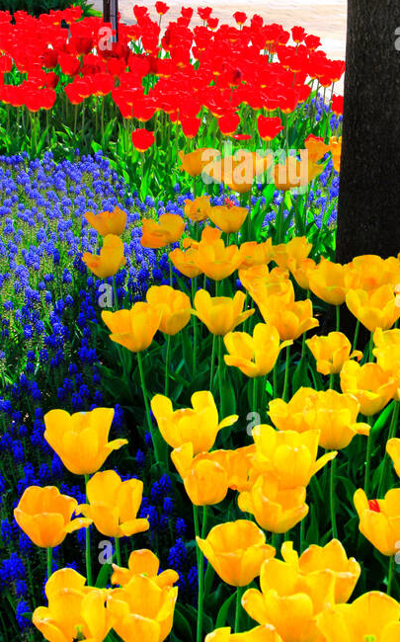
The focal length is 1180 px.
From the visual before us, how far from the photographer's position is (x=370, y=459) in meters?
2.61

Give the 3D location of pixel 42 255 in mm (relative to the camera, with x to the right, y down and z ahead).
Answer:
(-574, -242, 4355)

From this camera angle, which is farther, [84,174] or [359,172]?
[84,174]

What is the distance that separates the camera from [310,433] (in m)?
1.82

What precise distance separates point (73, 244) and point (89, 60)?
1653 mm

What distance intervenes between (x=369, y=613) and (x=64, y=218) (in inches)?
139

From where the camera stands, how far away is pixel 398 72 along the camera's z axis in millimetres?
3518

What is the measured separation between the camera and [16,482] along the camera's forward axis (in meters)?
3.04

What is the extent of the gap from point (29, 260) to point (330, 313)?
127 centimetres

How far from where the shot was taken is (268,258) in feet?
9.68

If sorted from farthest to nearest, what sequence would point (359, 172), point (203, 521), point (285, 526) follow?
1. point (359, 172)
2. point (203, 521)
3. point (285, 526)

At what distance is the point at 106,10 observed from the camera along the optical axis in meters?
9.75

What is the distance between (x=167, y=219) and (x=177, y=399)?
475 millimetres

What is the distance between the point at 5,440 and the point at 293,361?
0.83 meters

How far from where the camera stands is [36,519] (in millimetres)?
1757

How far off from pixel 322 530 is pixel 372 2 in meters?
1.80

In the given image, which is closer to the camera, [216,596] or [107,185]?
[216,596]

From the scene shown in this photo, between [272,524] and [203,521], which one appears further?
[203,521]

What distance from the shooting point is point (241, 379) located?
306cm

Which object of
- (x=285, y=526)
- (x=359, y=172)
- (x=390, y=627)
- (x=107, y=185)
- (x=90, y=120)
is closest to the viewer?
(x=390, y=627)

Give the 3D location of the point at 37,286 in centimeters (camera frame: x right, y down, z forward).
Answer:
(-58, -12, 427)

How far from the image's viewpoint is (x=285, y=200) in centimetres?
437

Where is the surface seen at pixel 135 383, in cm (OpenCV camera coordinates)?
(-18, 17, 329)
